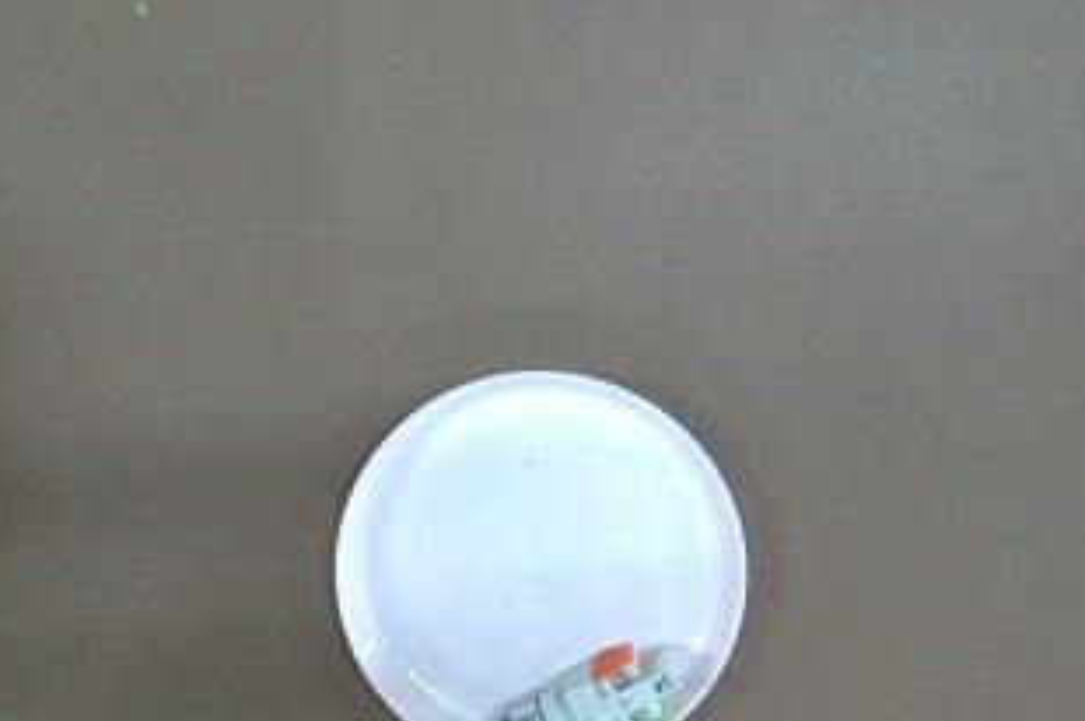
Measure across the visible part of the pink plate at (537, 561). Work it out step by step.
Real size ≈ 18.5 cm
Opposite edges: (337, 574), (747, 574)
Size in the image = 747 - 337 = 410 px
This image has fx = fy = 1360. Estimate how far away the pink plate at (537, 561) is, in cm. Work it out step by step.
Distance from the camera = focal length × real size / size in the image = 1360 × 18.5 / 410 = 61.4 cm
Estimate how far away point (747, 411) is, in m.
0.615
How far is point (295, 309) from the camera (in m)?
0.611
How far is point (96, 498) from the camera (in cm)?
62.7
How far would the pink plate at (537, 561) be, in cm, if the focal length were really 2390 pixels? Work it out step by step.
Distance from the camera = focal length × real size / size in the image = 2390 × 18.5 / 410 = 107.8 cm
